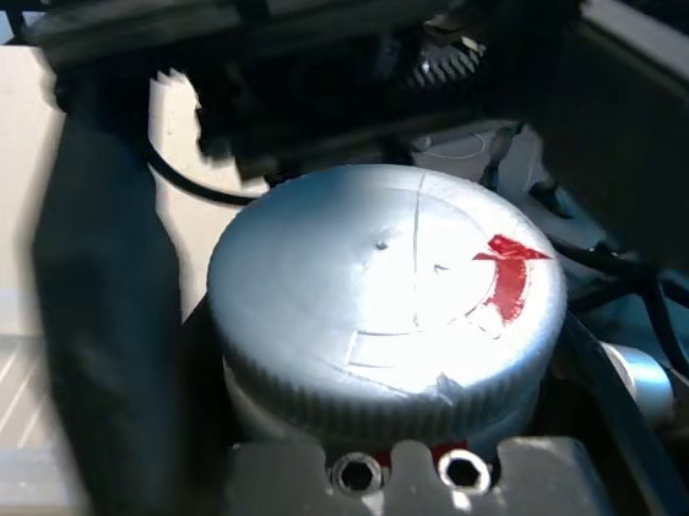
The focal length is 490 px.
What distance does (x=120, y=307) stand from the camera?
71 millimetres

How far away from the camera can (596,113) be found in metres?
0.09

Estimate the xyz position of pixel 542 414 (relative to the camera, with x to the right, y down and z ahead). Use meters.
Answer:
(0.037, 0.029, 0.091)

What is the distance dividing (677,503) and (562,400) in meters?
0.02

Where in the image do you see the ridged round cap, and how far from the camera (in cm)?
[388,294], 8.2 cm

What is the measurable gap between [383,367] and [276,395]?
1.7cm

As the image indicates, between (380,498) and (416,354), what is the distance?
0.069 feet

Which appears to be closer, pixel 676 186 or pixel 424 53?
pixel 676 186

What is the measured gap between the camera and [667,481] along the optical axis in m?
0.07

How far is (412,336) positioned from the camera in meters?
0.08

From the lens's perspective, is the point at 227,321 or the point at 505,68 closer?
the point at 227,321

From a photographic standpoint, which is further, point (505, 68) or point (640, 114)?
point (505, 68)

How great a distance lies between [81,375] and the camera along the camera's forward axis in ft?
0.22

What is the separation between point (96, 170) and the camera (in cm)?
7.8

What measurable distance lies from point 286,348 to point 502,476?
35mm

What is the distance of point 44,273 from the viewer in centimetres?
6.8

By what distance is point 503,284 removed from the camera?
0.08 metres

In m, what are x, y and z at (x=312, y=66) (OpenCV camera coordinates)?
(-0.007, -0.043, 0.107)
